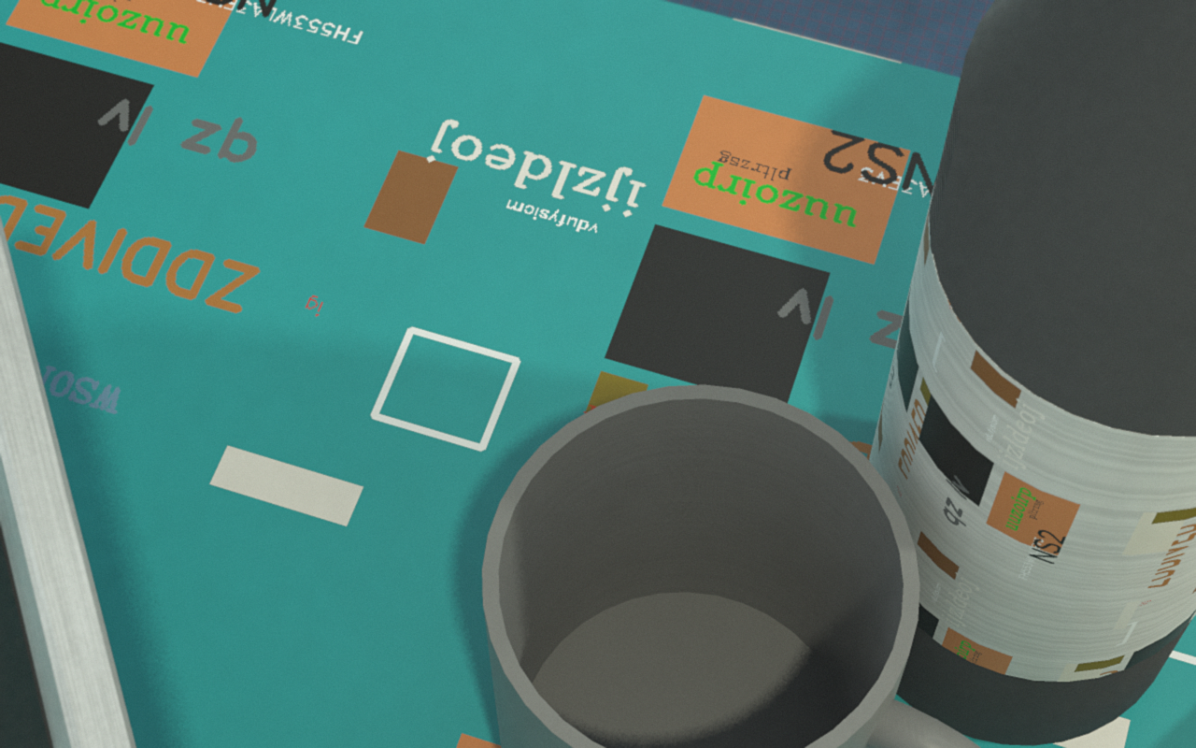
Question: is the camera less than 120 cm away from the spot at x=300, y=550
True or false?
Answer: True

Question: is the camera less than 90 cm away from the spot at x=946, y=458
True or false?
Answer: True

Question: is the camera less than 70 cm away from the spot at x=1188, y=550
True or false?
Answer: True

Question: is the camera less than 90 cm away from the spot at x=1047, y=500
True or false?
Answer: True

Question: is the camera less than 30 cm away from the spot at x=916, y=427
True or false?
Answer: False

